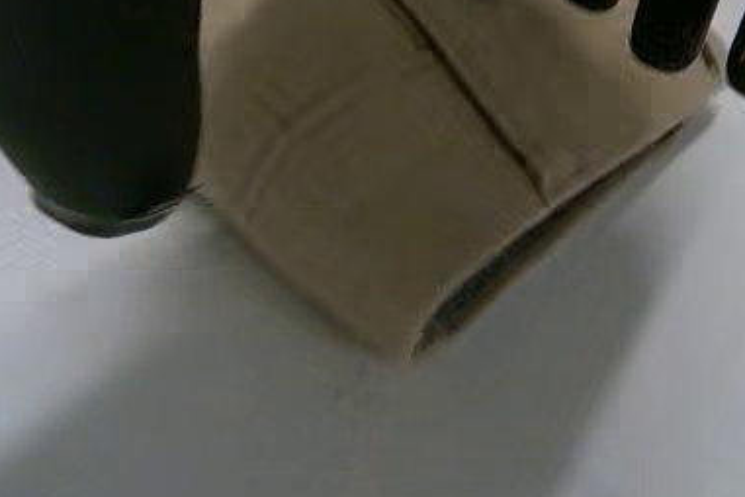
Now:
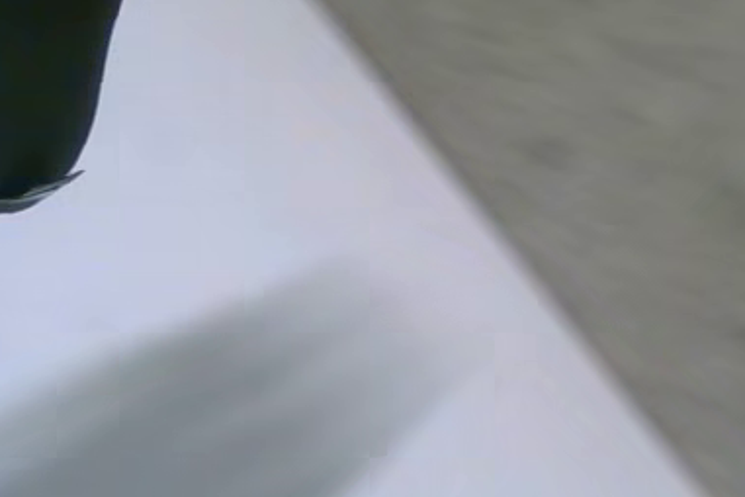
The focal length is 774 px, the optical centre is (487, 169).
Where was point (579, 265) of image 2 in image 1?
out of view
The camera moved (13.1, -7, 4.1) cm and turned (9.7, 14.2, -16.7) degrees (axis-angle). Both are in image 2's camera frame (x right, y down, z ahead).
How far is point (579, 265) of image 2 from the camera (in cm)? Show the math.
Same point in image 1: out of view, so can't triangulate
Depth ≈ 58.3 cm
